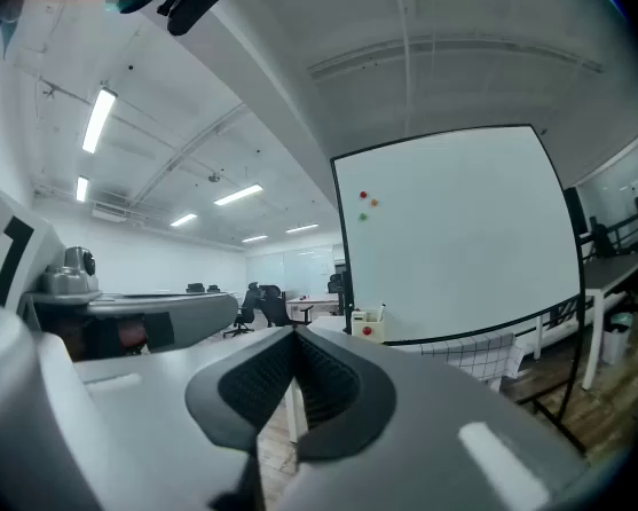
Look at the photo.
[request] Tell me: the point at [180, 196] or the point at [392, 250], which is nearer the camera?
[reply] The point at [392, 250].
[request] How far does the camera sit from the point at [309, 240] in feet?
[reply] That's 18 ft.
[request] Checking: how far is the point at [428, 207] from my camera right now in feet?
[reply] Depth: 2 ft.
